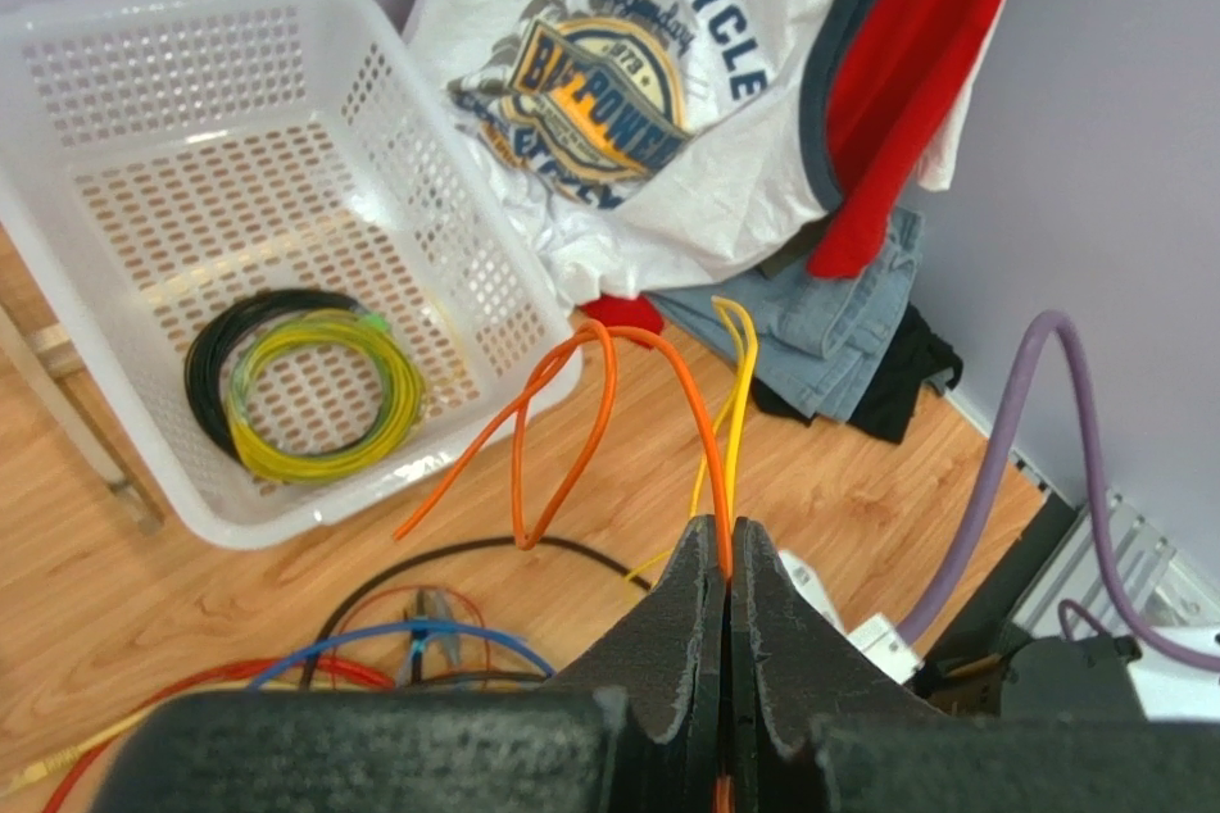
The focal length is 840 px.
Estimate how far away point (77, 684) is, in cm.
48.6
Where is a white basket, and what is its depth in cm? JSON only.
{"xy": [211, 142], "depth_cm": 61.1}
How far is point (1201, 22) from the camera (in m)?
0.547
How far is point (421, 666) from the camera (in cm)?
54.4
